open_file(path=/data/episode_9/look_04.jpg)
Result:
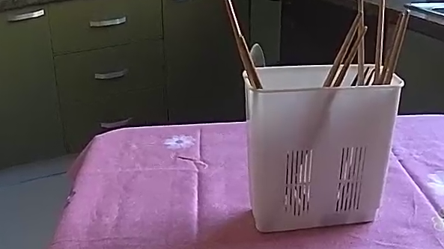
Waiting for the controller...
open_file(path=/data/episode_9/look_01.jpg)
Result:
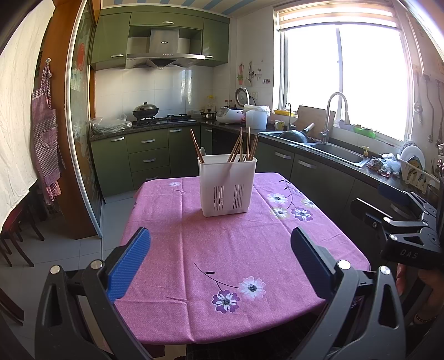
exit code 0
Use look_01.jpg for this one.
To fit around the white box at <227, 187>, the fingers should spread 0.137 meters.
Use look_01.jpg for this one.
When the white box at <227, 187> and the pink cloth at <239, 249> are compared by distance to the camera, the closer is the pink cloth.
